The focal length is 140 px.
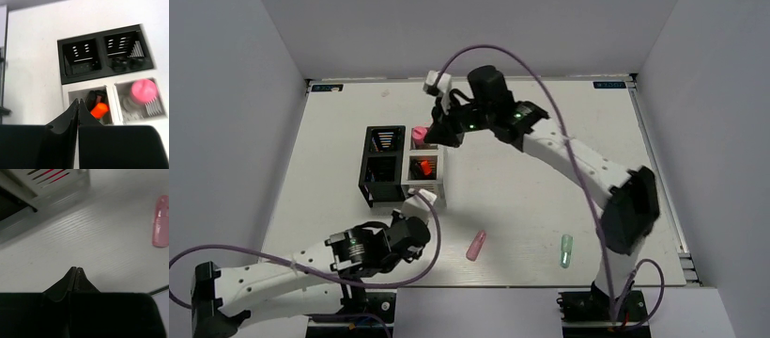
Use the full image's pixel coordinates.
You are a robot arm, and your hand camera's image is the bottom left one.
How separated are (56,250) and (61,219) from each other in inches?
2.29

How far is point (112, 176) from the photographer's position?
0.245 metres

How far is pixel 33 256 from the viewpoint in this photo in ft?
0.862

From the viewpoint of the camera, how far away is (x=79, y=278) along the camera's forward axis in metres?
0.107

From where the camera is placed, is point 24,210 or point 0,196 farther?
point 24,210

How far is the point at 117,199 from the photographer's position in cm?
24.6

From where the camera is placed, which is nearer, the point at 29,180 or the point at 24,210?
the point at 29,180

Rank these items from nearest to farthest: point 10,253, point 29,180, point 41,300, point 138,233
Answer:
point 41,300, point 29,180, point 138,233, point 10,253

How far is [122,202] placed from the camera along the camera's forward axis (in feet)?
0.804

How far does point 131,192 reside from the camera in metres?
0.243

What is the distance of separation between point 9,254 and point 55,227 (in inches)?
4.27

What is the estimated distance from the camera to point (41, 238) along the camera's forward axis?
0.260 meters

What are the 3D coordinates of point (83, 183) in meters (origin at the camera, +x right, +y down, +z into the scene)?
(-0.002, -0.126, 0.249)

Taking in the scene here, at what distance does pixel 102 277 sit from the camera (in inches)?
9.95

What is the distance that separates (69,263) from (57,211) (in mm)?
99

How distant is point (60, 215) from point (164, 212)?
0.583ft

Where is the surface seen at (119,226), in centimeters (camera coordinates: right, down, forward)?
(6.2, -4.8, 24.7)
